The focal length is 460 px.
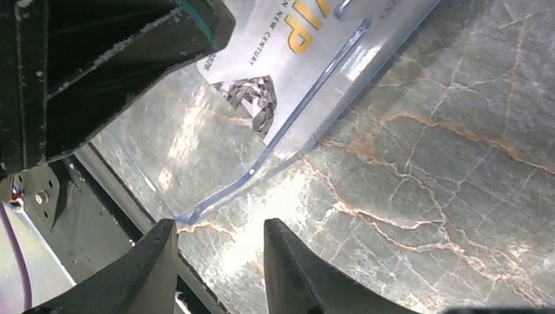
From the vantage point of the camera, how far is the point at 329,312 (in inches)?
2.95

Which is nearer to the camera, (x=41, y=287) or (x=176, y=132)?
(x=176, y=132)

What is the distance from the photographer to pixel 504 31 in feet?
0.423

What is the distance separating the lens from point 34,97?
8.5cm

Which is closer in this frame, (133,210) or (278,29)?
(278,29)

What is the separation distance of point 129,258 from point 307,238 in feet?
0.344

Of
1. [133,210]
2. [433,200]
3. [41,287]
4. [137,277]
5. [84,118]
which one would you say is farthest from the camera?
[41,287]

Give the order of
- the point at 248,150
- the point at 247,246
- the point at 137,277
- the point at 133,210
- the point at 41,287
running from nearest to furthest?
the point at 137,277, the point at 248,150, the point at 247,246, the point at 133,210, the point at 41,287

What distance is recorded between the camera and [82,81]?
0.370 feet

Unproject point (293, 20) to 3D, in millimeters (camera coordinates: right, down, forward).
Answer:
(5, -48, 166)

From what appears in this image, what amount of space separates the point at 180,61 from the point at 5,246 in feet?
1.467

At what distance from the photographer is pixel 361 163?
0.168m

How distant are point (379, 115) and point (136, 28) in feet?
0.280

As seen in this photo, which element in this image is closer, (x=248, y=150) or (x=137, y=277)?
(x=137, y=277)

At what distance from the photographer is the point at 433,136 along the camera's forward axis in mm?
149

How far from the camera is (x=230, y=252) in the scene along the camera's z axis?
0.759 ft

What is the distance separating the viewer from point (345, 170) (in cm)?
17.3

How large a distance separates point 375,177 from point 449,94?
0.127 feet

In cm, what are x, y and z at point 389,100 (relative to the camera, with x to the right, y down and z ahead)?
(3.6, -1.8, 15.5)

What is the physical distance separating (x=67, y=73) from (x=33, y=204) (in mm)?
318

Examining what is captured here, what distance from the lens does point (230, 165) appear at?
8.28 inches

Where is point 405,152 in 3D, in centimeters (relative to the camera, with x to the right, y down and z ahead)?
(4.2, -0.1, 15.7)

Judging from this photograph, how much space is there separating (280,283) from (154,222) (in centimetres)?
18.7
